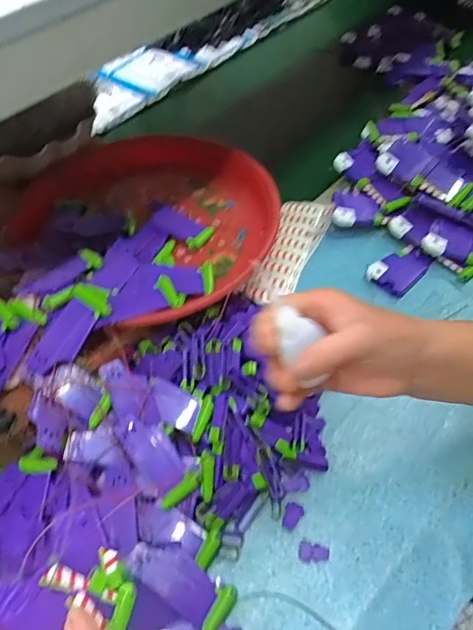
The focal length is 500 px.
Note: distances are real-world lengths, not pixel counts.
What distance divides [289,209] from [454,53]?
0.516 meters

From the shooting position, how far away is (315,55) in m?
1.022

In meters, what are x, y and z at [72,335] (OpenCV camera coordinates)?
(-0.156, 0.019, 0.477)

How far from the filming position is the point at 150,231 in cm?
59.8

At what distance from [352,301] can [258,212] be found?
0.904 ft

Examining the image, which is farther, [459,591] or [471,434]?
[471,434]

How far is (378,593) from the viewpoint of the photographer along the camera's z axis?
0.420m

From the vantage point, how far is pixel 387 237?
660 millimetres

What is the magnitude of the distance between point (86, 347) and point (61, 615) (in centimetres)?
25.5

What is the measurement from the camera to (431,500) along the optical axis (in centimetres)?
46.5

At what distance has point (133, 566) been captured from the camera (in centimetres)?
41.5

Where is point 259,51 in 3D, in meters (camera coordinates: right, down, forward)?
(0.049, -0.571, 1.082)

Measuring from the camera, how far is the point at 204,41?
1045mm

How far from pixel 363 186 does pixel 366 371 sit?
42.0 centimetres

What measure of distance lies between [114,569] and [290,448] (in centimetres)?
21.4

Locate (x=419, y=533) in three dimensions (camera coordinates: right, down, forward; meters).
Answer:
(0.164, 0.196, 0.447)

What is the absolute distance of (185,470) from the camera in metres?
0.454

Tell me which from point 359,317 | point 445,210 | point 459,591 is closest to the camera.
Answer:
point 359,317

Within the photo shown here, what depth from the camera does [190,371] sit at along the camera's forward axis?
1.608 ft

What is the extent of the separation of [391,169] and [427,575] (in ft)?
1.580

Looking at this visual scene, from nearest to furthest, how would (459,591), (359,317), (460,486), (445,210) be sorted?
(359,317)
(459,591)
(460,486)
(445,210)

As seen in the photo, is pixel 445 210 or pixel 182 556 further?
pixel 445 210

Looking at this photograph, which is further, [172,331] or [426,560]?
[172,331]
